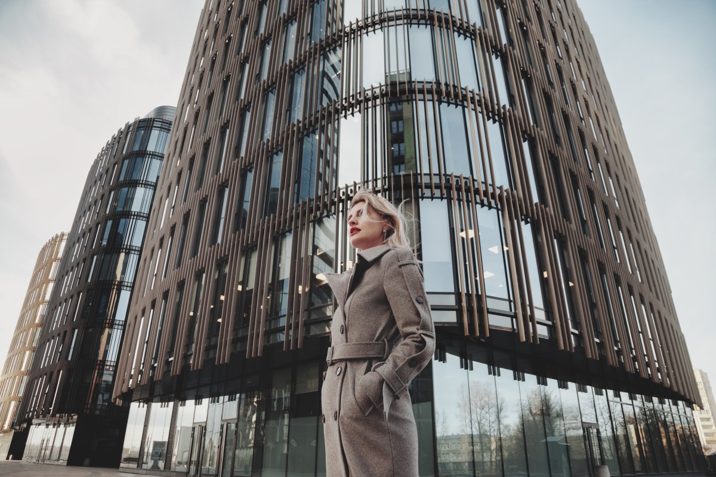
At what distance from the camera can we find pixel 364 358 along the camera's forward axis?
222 cm

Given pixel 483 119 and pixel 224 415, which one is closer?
pixel 483 119

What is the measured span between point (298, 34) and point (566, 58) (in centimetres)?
1385

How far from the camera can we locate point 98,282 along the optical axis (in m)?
36.9

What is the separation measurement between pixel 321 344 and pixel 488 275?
5014 mm

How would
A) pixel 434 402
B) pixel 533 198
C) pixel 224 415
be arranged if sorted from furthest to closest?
pixel 224 415 → pixel 533 198 → pixel 434 402

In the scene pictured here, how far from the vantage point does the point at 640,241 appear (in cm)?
2270

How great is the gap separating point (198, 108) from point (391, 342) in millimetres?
24583

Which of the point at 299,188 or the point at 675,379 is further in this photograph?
the point at 675,379

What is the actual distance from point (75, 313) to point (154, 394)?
19213 millimetres

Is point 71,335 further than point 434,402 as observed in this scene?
Yes

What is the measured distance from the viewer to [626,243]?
20312 millimetres

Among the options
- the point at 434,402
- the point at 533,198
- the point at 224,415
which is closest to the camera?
the point at 434,402

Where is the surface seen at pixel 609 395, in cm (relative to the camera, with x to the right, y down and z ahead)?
(977, 610, 1800)

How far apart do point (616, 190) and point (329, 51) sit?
50.9 feet

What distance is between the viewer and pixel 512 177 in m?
14.3

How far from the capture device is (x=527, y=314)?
38.6ft

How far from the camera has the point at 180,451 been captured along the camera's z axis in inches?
779

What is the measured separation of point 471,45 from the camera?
16109 millimetres

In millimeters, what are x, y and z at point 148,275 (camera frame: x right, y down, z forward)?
(-9699, 1711, 21422)

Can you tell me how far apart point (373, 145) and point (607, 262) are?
970 centimetres

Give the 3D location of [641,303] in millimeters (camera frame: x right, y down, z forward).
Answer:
(11647, 2670, 19016)

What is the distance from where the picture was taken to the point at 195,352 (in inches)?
583
